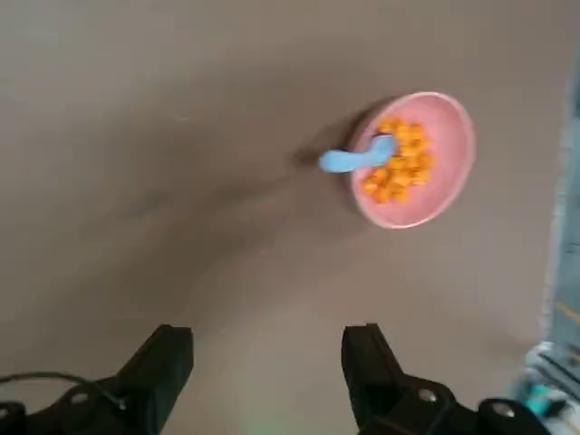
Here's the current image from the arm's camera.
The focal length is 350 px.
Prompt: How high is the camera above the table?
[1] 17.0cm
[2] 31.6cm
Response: [2] 31.6cm

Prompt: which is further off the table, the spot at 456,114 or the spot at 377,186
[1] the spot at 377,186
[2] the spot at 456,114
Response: [2] the spot at 456,114

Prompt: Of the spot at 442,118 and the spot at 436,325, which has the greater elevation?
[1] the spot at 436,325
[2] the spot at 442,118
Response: [2] the spot at 442,118

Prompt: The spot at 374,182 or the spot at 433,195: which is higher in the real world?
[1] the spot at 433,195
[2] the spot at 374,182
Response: [1] the spot at 433,195

